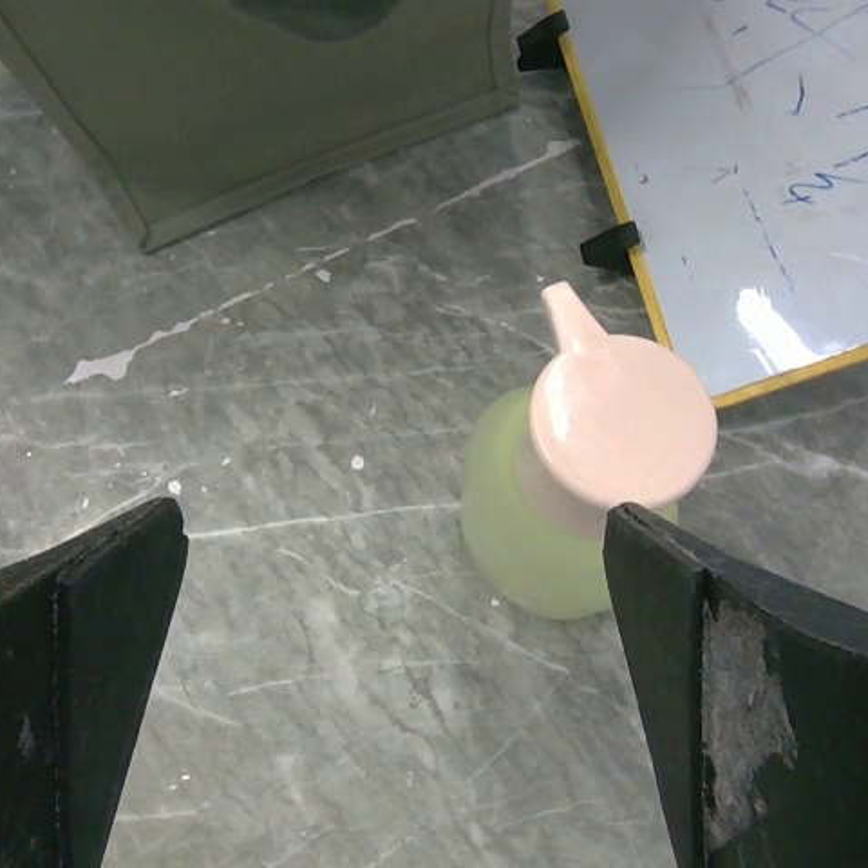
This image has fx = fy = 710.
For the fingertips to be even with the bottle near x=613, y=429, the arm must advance 3.2 cm.
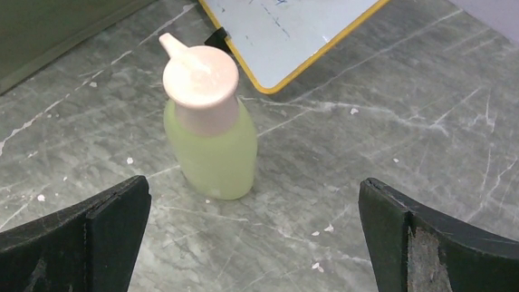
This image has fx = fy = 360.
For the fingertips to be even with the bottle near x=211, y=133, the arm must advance 8.3 cm.
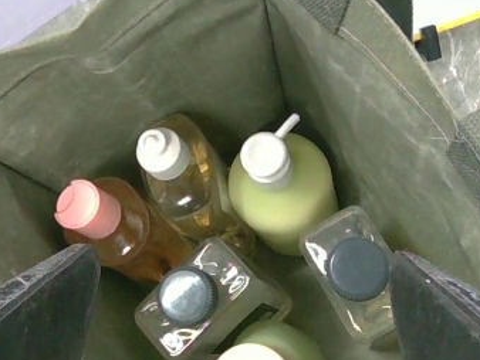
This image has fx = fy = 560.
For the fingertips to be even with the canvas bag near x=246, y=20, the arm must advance 21.3 cm.
